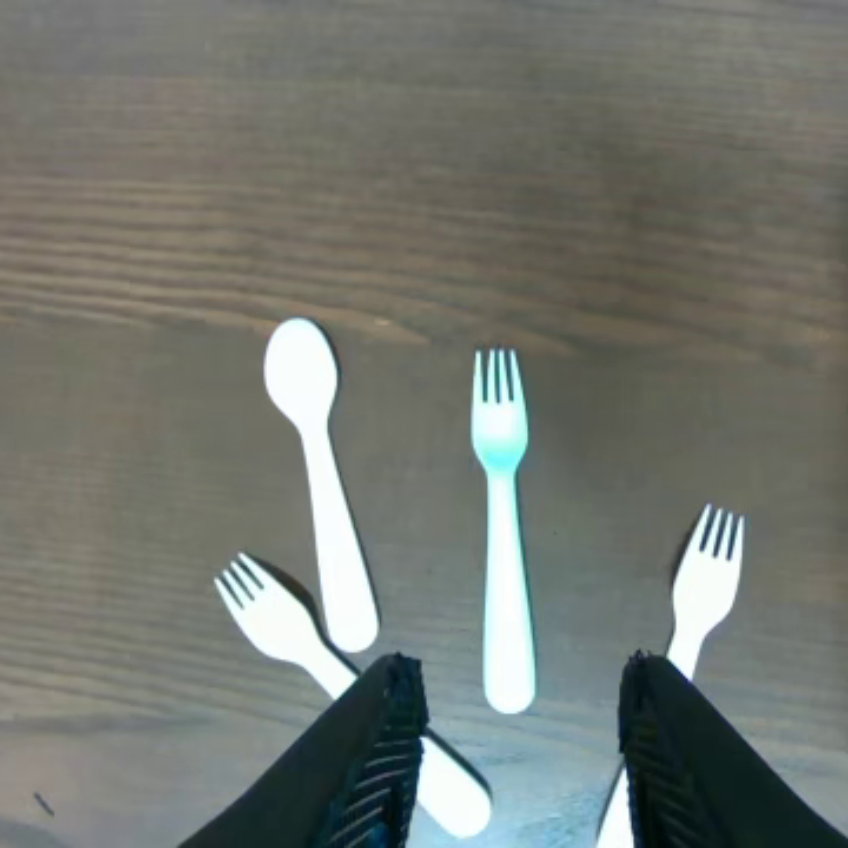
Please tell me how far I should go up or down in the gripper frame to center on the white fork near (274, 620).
down 0.155 m
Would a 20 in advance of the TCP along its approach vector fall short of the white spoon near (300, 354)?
no
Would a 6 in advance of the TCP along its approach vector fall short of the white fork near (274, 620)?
yes
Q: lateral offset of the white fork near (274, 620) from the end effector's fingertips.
left 0.106 m
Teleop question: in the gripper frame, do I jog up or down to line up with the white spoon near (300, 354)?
down
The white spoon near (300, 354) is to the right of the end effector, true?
no
